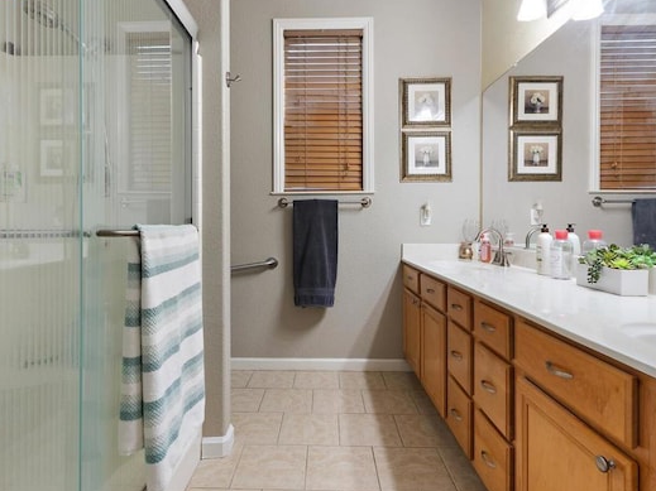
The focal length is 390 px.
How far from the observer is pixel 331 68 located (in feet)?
8.88

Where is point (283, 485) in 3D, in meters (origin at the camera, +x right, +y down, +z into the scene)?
(-0.18, 0.95, 1.56)

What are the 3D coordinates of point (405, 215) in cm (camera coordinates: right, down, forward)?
(53, -21, 273)

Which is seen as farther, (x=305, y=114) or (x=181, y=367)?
(x=305, y=114)

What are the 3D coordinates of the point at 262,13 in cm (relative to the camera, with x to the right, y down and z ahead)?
(-45, -159, 266)

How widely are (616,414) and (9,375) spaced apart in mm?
1132

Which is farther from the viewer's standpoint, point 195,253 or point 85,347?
point 195,253

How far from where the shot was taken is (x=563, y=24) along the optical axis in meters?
1.88

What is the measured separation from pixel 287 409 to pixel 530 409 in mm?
1411

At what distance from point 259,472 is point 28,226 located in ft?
4.49

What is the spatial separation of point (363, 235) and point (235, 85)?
136 cm

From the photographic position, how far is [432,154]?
2722mm

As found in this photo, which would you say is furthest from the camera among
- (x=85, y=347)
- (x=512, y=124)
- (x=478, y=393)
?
(x=512, y=124)

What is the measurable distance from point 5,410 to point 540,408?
46.9 inches

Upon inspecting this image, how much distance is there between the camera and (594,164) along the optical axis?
1.72 meters

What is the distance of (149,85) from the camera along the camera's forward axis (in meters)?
1.25

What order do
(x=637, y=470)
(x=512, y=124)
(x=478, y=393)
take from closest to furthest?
(x=637, y=470), (x=478, y=393), (x=512, y=124)

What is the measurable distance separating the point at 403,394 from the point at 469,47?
231 centimetres

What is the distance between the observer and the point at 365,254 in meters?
2.75

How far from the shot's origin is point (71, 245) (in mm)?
852

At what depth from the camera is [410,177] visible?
2.72 m

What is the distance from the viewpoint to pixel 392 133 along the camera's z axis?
107 inches

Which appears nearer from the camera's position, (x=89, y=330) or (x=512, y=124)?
(x=89, y=330)
